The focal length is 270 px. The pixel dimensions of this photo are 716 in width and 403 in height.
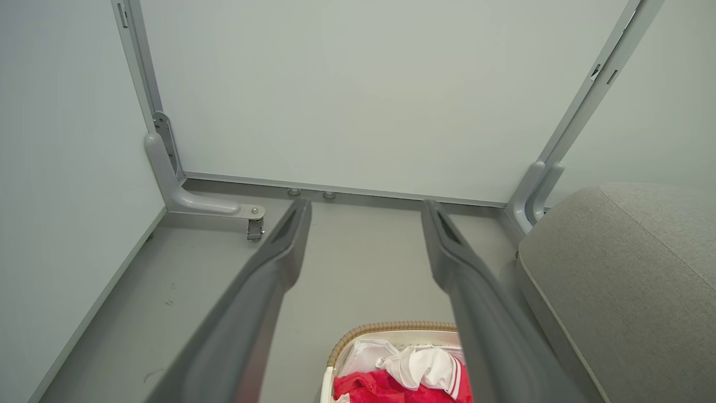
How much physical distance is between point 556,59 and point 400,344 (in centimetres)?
71.1

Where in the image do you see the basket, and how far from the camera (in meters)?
[386,327], 0.429 meters

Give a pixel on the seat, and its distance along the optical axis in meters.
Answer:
(632, 280), 0.403 meters

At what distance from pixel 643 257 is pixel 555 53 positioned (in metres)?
0.476

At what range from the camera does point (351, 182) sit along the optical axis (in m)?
0.798

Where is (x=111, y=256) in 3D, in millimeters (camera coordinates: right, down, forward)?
(-443, 80, 468)

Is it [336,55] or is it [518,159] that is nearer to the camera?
[336,55]

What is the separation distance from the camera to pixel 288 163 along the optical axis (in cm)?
74.6

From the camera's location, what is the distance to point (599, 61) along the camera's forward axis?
61.3cm

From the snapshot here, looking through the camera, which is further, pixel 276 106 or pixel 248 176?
pixel 248 176

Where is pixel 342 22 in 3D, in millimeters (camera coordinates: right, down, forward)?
(-34, -387, 544)

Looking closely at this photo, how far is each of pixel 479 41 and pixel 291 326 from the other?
2.397 feet

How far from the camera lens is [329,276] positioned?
0.669 m

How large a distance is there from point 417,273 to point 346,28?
0.593 m

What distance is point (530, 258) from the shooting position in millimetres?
604

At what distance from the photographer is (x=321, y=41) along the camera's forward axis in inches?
22.24

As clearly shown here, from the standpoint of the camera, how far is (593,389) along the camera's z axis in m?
0.432

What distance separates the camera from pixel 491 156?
0.764m

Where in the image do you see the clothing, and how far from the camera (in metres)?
(386,386), 0.418 metres

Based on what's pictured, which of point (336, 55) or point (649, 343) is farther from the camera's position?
point (336, 55)
